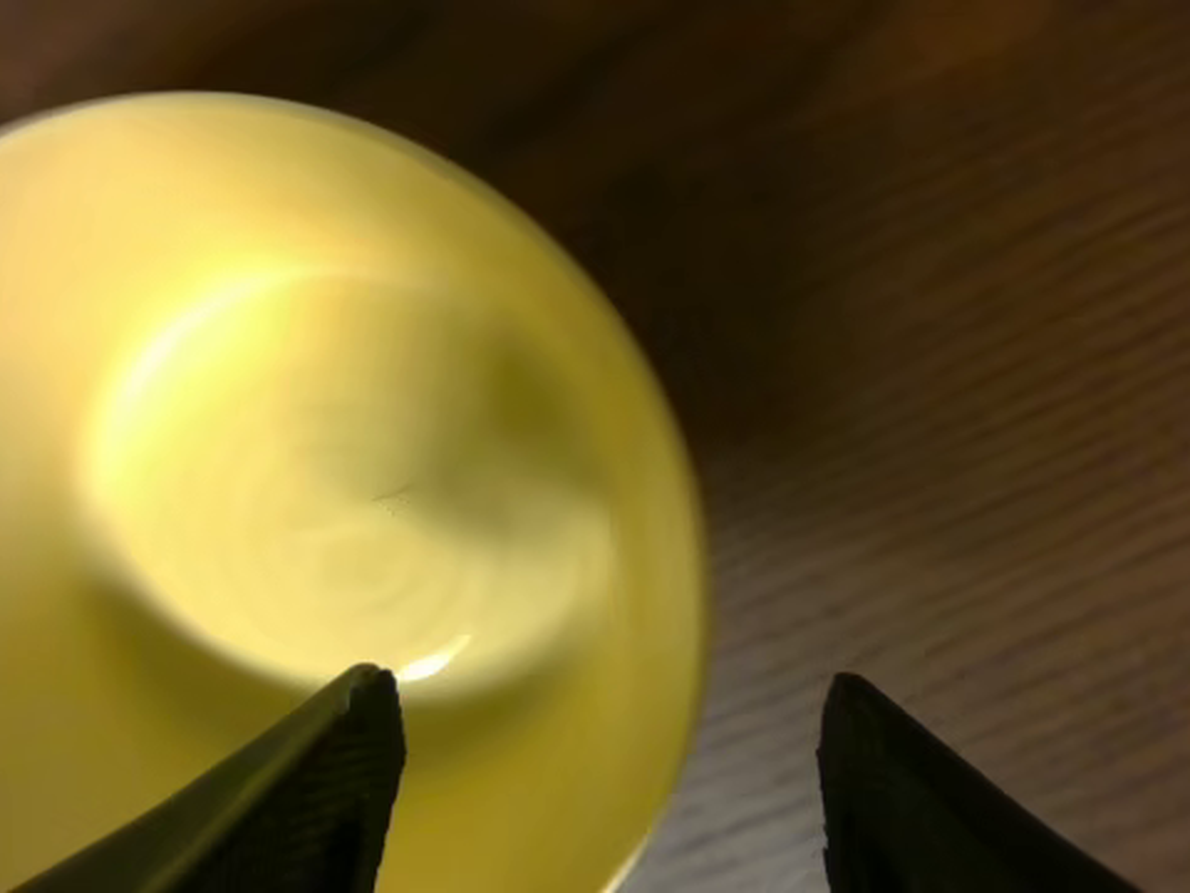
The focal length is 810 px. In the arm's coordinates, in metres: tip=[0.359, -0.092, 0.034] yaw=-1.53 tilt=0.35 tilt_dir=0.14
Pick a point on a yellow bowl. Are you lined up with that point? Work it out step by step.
Yellow bowl: at (26, 705)
Spot straight below the gripper: (608, 637)
Error right in the picture ≈ -0.086 m
Error up in the picture ≈ -0.006 m
Picture right, in the arm's axes = (cos(yaw), sin(yaw)) = (cos(-1.53), sin(-1.53)) = (0.041, -0.999)
Picture up, in the arm's axes = (-sin(yaw), cos(yaw)) = (0.999, 0.041)
Move = error right · picture right + error up · picture up = -0.086 · (0.041, -0.999) + (-0.006) · (0.999, 0.041) = (-0.010, 0.086) m
Target = tip + move = (0.359, -0.092) + (-0.010, 0.086) = (0.349, -0.006) m
Length of the move = √((-0.010)² + 0.086²) = 0.087 m
Lined up (within 0.02 m)? 0.087 ≥ 0.02, so no
